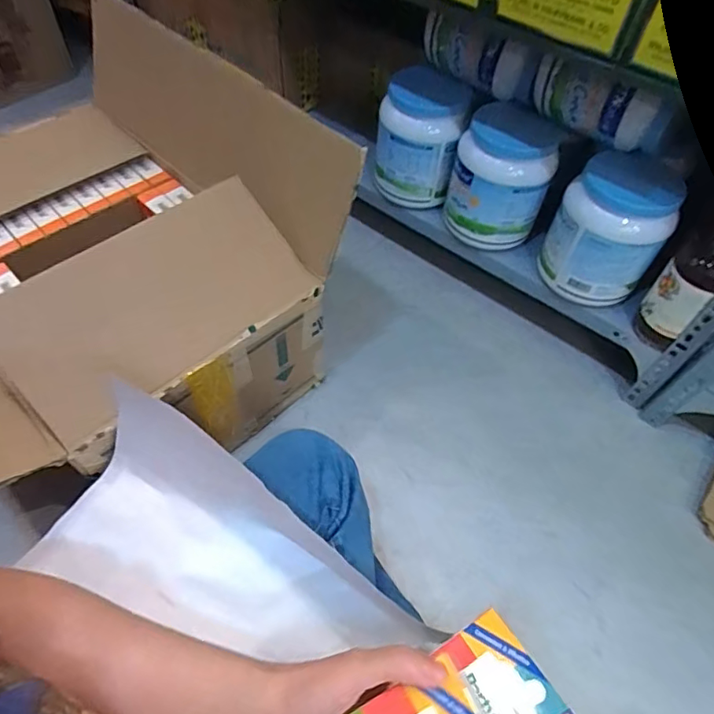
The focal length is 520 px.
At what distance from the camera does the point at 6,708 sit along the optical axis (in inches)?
8.87

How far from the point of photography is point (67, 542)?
0.494 metres

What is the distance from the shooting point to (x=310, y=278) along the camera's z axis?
61.5cm

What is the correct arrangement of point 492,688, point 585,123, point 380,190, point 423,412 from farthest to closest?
point 380,190
point 423,412
point 585,123
point 492,688

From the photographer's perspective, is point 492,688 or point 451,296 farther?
point 451,296

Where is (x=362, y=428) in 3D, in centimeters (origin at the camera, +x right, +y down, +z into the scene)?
(0.8, 10.6, 76.1)

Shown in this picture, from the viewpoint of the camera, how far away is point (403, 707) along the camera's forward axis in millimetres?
288

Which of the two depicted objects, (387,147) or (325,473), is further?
(387,147)

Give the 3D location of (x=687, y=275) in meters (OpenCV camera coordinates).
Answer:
(0.408, -0.100, 0.636)

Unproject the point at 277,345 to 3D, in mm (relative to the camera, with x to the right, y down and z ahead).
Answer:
(-98, -14, 636)

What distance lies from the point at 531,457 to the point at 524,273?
285 millimetres

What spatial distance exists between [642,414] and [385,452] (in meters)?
0.401

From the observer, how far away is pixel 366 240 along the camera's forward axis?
39.49 inches

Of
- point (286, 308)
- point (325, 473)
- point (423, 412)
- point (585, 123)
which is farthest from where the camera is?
point (423, 412)

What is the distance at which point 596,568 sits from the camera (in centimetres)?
66.0

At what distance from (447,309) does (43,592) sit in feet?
2.280

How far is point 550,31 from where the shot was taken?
0.522 meters

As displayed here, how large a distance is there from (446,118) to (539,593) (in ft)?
2.177

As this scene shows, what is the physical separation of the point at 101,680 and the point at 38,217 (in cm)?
62.8

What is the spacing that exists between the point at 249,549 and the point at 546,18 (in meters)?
0.593

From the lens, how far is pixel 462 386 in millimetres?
804

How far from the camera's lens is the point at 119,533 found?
19.67 inches

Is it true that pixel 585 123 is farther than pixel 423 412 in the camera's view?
No
